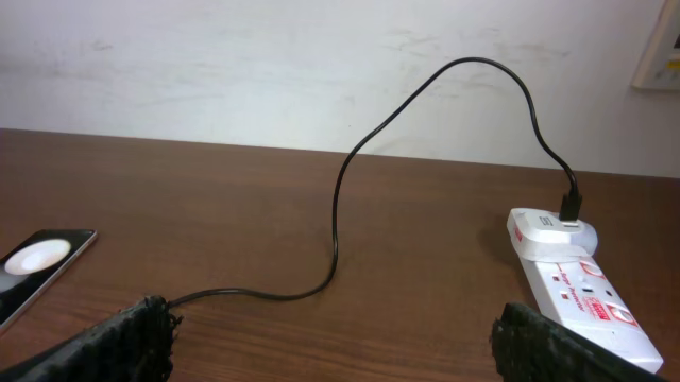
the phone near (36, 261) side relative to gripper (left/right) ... Left.
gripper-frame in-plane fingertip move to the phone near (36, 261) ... Left 31.8 cm, down 14.7 cm.
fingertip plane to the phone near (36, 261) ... 22.1 cm.
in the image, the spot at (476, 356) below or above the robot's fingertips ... Below.
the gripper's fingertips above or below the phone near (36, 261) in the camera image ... Below.
